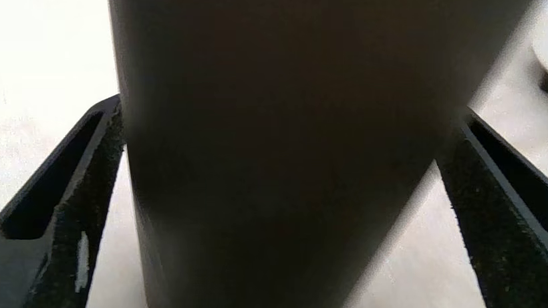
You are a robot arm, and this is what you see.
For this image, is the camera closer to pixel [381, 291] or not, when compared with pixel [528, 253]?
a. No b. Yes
a
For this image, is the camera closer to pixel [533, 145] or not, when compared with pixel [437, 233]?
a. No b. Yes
a
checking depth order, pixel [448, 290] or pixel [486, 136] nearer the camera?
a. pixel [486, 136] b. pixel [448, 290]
a
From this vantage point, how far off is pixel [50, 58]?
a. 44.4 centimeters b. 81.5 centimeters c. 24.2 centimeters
c
